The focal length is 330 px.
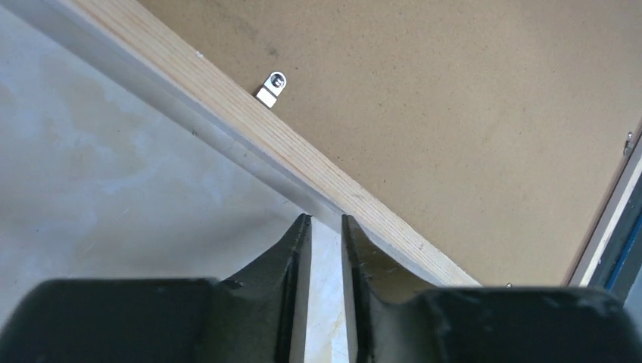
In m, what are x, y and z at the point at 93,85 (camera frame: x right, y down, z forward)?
(-0.082, -0.034, 0.114)

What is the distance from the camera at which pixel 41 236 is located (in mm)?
113

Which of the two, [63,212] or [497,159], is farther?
[497,159]

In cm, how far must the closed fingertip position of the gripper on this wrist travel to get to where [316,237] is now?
2.2

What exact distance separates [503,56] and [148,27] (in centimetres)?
20.4

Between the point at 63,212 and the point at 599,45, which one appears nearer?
the point at 63,212

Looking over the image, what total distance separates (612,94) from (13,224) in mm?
413

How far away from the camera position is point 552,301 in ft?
0.104

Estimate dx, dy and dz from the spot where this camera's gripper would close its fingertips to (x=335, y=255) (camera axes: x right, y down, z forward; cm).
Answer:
(0.5, 2.0, 2.7)

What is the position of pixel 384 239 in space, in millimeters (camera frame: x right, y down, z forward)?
(29, 29, 166)

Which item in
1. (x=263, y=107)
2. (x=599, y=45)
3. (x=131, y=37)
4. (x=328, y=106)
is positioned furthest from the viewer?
(x=599, y=45)

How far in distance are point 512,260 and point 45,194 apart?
28.0 centimetres

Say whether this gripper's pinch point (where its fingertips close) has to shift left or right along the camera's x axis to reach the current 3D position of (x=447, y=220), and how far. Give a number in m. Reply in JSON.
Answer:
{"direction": "right", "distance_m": 0.075}

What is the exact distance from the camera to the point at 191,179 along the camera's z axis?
0.135m

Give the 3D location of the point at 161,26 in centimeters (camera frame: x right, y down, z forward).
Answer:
(-5.4, -5.0, 10.5)

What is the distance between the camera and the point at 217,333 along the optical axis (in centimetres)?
3.8

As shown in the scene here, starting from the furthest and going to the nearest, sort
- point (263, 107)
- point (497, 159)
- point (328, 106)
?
point (497, 159), point (328, 106), point (263, 107)

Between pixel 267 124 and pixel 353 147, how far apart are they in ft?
0.166

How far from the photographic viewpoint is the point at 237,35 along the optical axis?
0.127 metres

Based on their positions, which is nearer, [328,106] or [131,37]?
[131,37]

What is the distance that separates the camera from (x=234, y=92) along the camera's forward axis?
120 mm

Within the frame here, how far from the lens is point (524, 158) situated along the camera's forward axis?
23.5 centimetres

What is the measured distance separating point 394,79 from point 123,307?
0.163 metres

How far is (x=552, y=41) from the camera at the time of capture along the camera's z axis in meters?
0.235

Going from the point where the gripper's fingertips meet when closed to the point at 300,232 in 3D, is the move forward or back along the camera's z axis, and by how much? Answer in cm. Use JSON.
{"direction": "back", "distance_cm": 3.2}

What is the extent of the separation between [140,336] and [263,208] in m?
0.123

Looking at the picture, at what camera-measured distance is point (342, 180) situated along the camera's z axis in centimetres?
14.9
